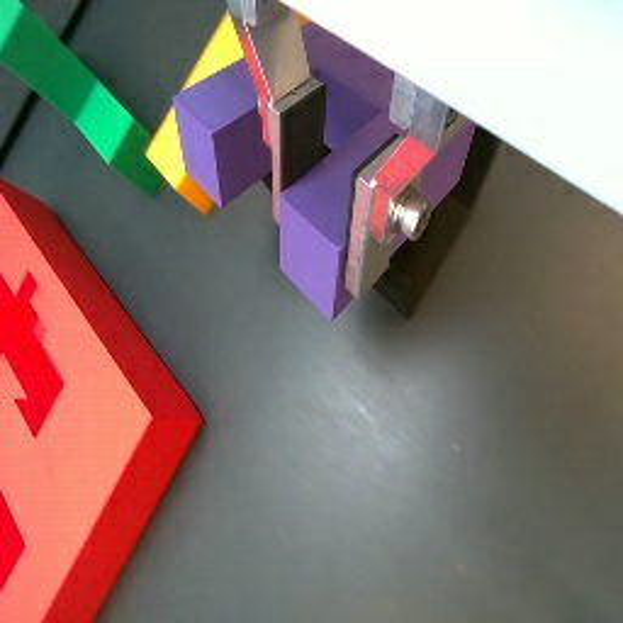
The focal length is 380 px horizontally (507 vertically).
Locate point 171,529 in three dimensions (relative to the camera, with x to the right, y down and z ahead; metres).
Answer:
(-0.089, 0.108, 0.254)

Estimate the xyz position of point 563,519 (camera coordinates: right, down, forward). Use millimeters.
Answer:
(127, 75, 185)

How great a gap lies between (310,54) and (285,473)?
0.18m

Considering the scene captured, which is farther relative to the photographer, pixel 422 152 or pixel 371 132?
pixel 371 132

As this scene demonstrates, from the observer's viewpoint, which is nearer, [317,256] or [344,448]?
[317,256]

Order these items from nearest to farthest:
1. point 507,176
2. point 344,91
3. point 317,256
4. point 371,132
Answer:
point 317,256 → point 371,132 → point 344,91 → point 507,176

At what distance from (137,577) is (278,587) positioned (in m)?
0.10

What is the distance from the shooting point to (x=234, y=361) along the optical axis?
258mm

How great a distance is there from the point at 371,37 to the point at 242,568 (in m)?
0.23

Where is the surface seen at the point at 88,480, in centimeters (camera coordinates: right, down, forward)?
(-12.4, 7.2, 21.7)

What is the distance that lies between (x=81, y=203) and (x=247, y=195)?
16.5 cm

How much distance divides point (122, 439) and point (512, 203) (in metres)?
0.24

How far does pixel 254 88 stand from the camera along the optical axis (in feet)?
0.62

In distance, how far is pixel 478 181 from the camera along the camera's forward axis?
20.6cm

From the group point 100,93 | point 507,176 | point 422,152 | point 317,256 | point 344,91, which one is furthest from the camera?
point 100,93

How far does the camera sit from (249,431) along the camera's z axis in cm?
24.7

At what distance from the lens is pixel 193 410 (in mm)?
255

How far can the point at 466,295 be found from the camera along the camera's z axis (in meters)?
0.22

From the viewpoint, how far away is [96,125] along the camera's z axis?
0.904 ft

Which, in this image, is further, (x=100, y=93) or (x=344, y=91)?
(x=100, y=93)

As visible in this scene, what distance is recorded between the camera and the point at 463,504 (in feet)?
0.66

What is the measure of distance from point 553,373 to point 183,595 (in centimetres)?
24.1

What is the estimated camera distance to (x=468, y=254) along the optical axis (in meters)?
0.22
